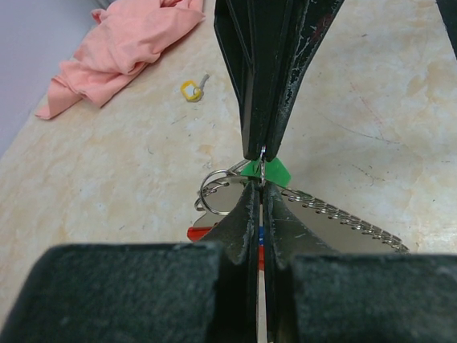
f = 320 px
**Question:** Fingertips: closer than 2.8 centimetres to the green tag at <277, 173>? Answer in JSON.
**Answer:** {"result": true}

